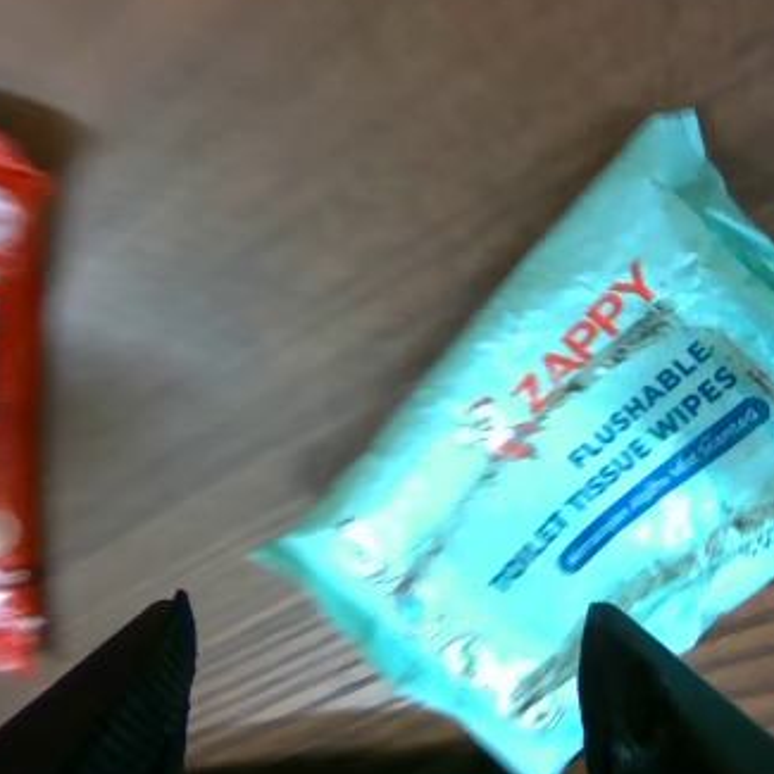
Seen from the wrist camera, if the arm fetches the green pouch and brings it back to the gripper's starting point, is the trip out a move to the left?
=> no
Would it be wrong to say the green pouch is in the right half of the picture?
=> no
